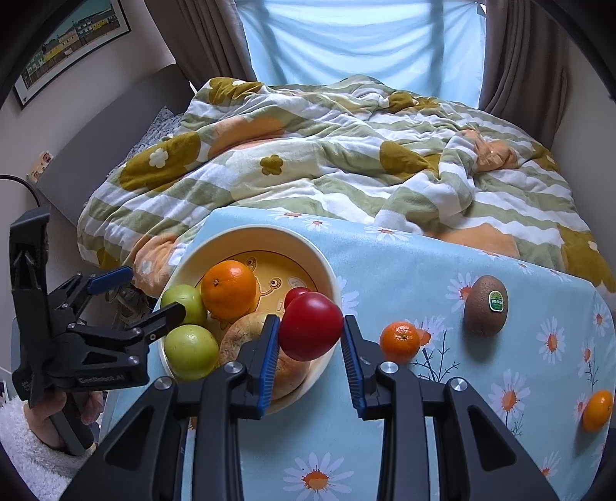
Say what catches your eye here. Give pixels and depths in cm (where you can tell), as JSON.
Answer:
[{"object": "cream bowl", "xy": [312, 262], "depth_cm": 23.5}, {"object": "red cherry tomato", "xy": [295, 295]}, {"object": "brownish wrinkled apple", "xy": [246, 333], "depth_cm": 16.6}, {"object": "green sticker", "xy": [497, 302], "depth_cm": 16.8}, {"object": "small orange fruit", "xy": [597, 409]}, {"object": "small mandarin", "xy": [399, 342], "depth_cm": 17.9}]

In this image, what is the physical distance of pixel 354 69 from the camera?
0.969m

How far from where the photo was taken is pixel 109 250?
2.097 ft

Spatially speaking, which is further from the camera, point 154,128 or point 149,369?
point 154,128

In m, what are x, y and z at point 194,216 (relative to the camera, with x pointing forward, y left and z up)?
(0.626, 0.334, 0.136)

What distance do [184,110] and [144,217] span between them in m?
0.943

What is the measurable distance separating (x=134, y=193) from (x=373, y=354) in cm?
89.9

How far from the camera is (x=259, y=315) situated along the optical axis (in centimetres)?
17.5

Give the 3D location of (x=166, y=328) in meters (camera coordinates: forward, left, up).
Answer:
(0.142, 0.101, -0.046)

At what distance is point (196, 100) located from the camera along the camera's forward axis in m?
0.761

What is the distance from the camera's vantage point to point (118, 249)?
62.5 centimetres

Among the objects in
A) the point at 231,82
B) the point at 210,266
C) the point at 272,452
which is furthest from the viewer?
the point at 231,82

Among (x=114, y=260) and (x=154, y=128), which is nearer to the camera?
(x=114, y=260)

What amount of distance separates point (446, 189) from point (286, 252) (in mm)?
374

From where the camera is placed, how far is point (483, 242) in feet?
1.274

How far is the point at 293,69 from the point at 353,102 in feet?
2.207

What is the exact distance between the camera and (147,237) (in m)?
0.614

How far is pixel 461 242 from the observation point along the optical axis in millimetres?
400
